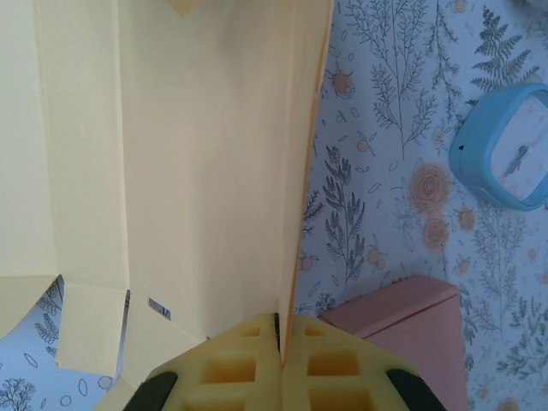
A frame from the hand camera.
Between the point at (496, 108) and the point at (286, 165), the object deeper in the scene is the point at (496, 108).
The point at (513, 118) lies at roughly 10.4 inches from the camera.
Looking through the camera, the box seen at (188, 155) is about 5.3 inches away.
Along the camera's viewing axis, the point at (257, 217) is 4.3 inches out.
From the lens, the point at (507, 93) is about 10.2 inches away.
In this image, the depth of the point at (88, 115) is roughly 6.7 inches.
